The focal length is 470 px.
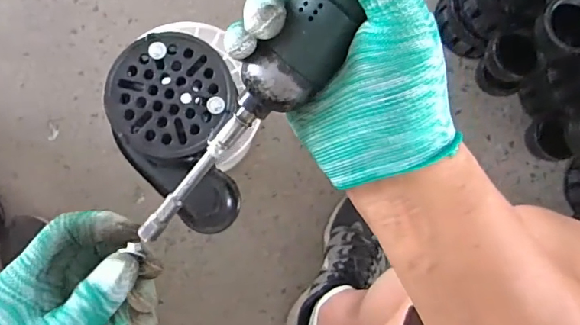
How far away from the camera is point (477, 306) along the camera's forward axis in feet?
0.828

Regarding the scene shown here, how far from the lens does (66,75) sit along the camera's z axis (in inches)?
30.72

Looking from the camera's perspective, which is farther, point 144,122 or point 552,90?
point 552,90

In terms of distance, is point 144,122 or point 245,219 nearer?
point 144,122

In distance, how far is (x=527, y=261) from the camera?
0.256m

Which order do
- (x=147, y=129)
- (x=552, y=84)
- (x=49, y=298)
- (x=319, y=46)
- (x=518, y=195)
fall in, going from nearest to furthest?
1. (x=319, y=46)
2. (x=49, y=298)
3. (x=147, y=129)
4. (x=552, y=84)
5. (x=518, y=195)

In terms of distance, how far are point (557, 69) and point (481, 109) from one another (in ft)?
0.459

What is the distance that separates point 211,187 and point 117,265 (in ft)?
0.842

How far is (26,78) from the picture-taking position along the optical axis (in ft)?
2.543

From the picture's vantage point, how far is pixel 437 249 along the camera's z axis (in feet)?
0.826

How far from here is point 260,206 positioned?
793mm

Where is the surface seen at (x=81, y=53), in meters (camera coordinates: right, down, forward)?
(-0.363, -0.191, 0.786)

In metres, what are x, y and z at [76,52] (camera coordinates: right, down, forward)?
(-0.371, -0.192, 0.786)

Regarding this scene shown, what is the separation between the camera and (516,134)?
83.0 centimetres

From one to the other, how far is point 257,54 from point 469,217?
0.137m

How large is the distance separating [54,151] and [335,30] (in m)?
0.688

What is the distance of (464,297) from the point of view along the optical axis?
25.3 cm

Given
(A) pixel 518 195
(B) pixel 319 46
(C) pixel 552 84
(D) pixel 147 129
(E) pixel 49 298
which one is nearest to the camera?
(B) pixel 319 46

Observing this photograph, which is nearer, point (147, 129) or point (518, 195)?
point (147, 129)

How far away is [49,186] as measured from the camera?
0.767 m

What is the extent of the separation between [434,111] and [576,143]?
21.53 inches

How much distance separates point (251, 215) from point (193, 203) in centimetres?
25.5

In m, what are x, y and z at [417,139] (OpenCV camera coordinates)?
(0.061, -0.011, 0.229)
